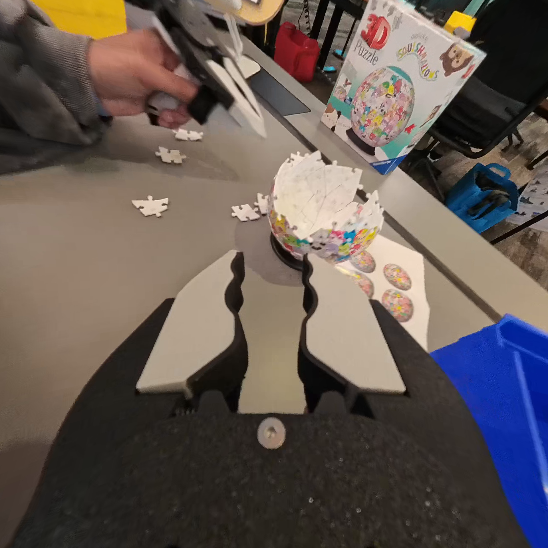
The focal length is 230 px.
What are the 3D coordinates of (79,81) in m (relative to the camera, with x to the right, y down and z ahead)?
(-0.197, -0.195, 0.233)

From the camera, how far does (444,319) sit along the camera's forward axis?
0.317m

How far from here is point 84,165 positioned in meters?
0.288

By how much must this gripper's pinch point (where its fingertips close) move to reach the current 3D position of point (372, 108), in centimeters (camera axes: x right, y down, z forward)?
(18.4, -29.8, 28.3)

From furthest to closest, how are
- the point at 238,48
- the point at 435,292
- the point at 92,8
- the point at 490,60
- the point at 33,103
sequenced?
the point at 490,60 → the point at 238,48 → the point at 92,8 → the point at 435,292 → the point at 33,103

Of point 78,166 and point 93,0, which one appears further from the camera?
point 93,0

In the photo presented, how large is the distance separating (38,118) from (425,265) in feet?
1.715

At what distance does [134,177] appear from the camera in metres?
0.299

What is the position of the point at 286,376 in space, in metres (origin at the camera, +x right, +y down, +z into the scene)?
(0.012, 0.101, 0.226)

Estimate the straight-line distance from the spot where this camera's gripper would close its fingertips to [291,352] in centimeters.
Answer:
13.5

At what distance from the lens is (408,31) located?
0.346 meters

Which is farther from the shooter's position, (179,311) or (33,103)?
(33,103)

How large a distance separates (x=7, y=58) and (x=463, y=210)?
6.862 ft

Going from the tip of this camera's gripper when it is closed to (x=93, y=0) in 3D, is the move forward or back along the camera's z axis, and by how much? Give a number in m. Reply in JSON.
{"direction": "forward", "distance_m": 0.217}

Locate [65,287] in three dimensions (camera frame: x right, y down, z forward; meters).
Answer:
(-0.195, 0.012, 0.215)

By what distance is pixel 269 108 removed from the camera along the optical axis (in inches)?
19.06

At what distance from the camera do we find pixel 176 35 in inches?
8.35

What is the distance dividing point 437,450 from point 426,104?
49.0cm

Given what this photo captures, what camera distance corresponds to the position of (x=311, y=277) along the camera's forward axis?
104mm

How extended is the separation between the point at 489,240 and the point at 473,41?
3.966 feet

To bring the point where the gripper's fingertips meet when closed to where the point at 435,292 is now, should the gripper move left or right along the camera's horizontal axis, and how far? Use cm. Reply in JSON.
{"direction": "right", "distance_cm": 24.0}

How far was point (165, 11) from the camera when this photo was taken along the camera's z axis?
0.211 meters

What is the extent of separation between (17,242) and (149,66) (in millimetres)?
219

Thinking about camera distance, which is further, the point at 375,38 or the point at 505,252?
the point at 505,252

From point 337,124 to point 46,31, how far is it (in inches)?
17.85

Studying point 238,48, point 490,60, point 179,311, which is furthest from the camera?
point 490,60

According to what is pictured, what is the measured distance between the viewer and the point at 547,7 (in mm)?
902
